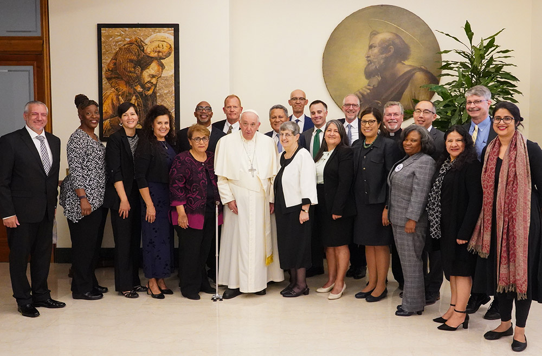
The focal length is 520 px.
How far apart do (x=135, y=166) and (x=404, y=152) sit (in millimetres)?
2357

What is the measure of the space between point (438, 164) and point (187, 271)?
7.92 ft

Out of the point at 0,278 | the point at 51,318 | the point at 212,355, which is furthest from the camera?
the point at 0,278

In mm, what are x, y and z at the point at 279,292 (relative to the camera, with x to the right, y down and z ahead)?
(81, 1104, 5008)

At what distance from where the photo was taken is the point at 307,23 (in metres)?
6.63

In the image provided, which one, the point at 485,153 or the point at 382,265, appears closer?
the point at 485,153

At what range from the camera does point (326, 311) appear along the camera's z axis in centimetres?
445

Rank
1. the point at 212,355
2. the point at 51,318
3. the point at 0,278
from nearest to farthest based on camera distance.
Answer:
the point at 212,355, the point at 51,318, the point at 0,278

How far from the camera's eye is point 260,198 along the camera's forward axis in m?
4.82

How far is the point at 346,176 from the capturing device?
15.1 feet

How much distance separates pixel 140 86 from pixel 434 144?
3.56 metres

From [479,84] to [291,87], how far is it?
224 cm

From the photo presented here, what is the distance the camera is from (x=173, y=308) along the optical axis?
4516mm

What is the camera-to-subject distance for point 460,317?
3963mm

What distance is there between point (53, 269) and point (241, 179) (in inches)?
107

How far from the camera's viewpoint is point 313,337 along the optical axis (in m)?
3.84

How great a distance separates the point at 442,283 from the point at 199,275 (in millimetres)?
2421

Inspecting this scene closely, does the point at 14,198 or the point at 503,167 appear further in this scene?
the point at 14,198

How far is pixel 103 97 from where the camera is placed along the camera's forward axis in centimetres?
616

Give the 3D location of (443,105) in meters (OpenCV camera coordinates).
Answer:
(1.88, -0.79, 5.68)

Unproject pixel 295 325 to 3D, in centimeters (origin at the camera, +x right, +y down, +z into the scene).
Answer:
(19, 116, 409)

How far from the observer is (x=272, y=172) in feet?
16.0
